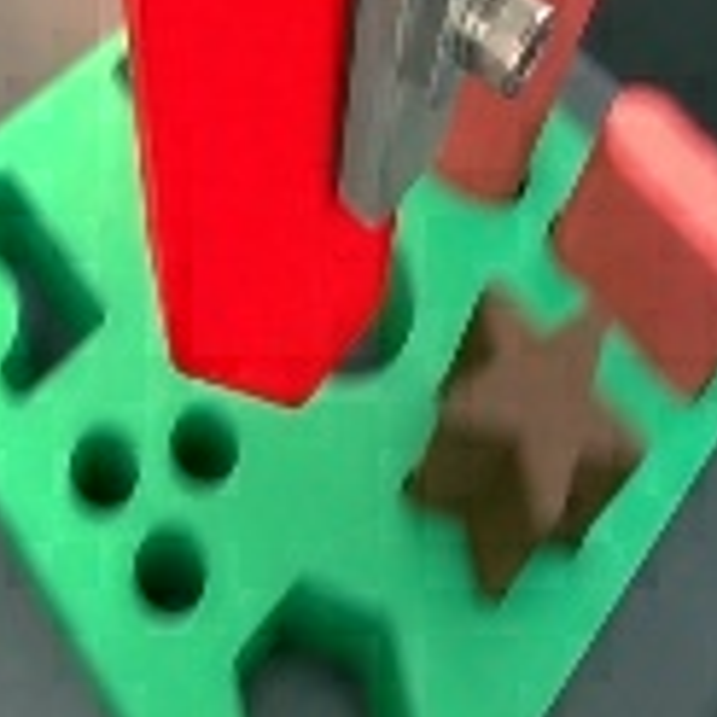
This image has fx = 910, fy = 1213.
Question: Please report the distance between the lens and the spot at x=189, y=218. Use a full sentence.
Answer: Measured from the camera, the spot at x=189, y=218 is 0.155 meters away.

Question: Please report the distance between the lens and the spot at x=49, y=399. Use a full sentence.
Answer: Measured from the camera, the spot at x=49, y=399 is 0.282 meters away.

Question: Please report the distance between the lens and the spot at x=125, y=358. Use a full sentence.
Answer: Measured from the camera, the spot at x=125, y=358 is 0.292 meters away.

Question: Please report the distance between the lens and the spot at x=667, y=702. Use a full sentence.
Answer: Measured from the camera, the spot at x=667, y=702 is 0.339 meters away.

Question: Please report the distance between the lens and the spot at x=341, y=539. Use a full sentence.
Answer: Measured from the camera, the spot at x=341, y=539 is 0.285 meters away.

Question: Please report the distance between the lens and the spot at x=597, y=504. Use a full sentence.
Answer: Measured from the camera, the spot at x=597, y=504 is 0.273 meters away.

